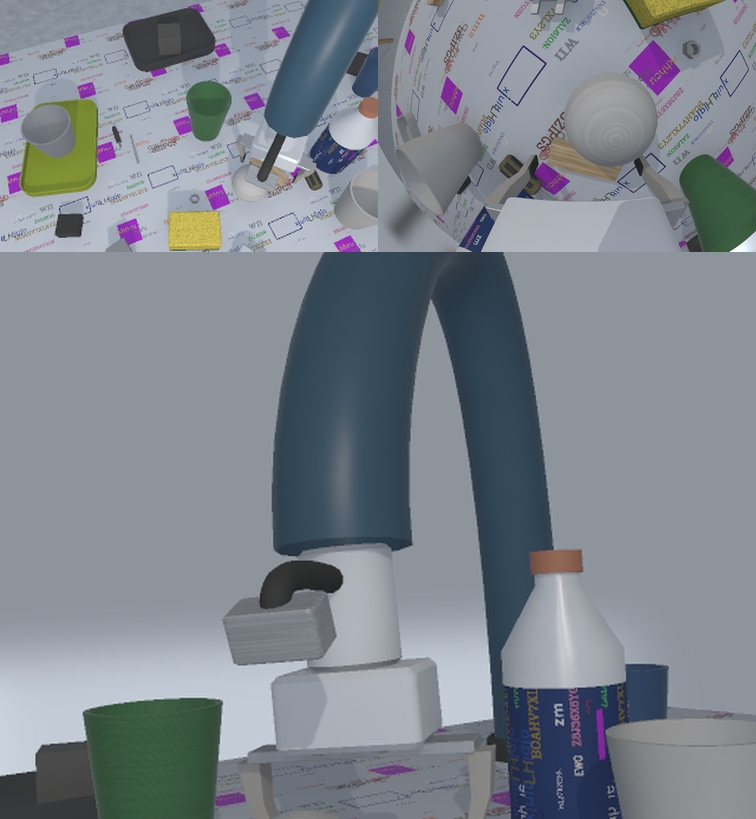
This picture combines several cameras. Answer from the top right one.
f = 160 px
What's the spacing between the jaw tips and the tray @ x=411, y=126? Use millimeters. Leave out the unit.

311

